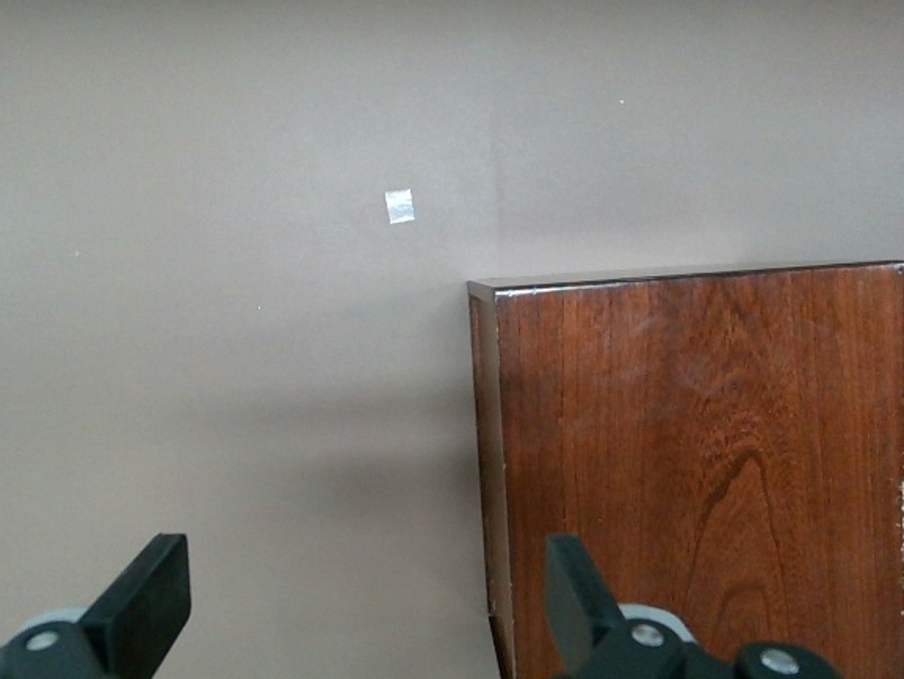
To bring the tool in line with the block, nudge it right.
